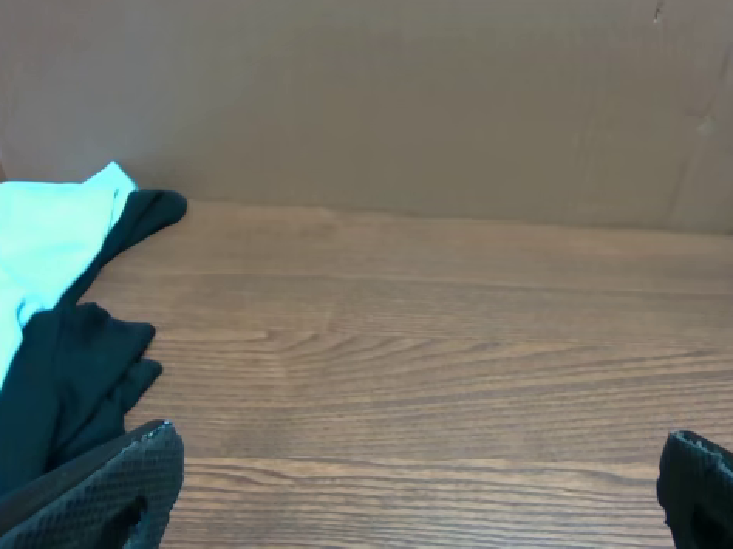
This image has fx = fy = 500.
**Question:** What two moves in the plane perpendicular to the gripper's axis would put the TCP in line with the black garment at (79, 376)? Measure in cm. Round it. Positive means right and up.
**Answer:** (-21, -12)

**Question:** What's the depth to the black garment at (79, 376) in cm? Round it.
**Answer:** 30

